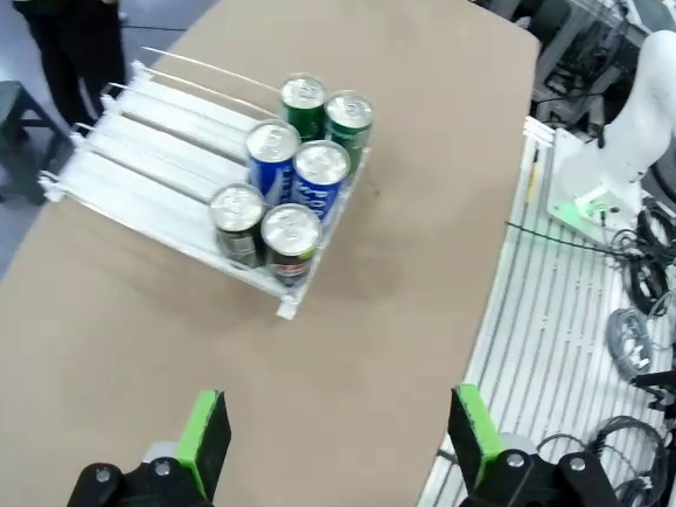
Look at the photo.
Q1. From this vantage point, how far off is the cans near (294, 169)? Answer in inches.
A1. around 15.7 in

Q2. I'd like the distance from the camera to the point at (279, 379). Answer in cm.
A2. around 45.5 cm

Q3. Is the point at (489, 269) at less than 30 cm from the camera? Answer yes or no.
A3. no

